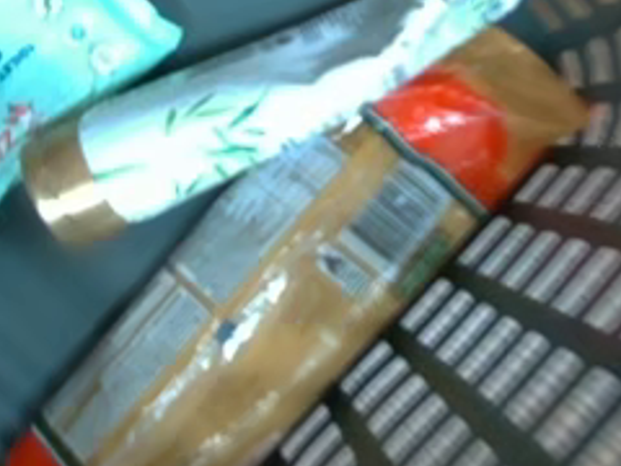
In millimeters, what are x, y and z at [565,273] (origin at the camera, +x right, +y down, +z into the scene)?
(82, 13, 267)

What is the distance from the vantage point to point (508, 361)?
25.9 centimetres

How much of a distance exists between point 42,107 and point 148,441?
5.41 inches

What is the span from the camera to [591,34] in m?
0.320

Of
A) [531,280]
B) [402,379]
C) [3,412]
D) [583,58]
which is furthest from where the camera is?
[3,412]

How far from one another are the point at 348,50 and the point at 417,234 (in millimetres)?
80

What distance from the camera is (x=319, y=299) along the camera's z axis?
33.6 centimetres

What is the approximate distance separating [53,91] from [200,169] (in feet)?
0.237

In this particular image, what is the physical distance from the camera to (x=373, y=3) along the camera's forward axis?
0.327m

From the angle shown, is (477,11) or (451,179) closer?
(477,11)

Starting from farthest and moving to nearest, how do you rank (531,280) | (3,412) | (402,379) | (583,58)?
(3,412)
(583,58)
(402,379)
(531,280)

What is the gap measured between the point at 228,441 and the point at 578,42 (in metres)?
0.212

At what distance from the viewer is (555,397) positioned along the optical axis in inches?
9.05

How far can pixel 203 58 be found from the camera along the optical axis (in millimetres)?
355

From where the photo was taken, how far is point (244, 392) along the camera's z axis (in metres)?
0.337

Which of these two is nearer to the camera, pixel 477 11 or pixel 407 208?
pixel 477 11

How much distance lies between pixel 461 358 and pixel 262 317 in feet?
0.284

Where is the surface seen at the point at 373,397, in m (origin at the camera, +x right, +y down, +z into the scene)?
(0.024, 0.060, 0.314)

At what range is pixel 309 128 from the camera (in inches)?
12.16

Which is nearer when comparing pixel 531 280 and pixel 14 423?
pixel 531 280

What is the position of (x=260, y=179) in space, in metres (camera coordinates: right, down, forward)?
(-0.020, -0.022, 0.340)

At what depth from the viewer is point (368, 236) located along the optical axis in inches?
13.20

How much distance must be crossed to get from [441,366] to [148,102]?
0.463 feet
